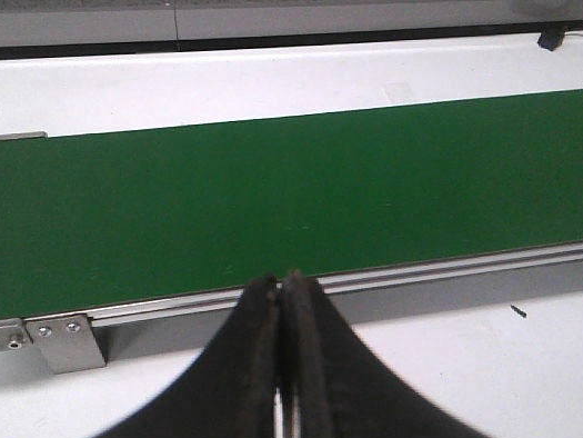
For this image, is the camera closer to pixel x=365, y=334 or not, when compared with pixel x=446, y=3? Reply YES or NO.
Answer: YES
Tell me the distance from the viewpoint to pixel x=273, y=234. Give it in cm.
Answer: 35.7 centimetres
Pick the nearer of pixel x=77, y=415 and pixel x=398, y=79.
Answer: Pixel x=77, y=415
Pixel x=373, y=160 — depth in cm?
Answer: 40.2 centimetres
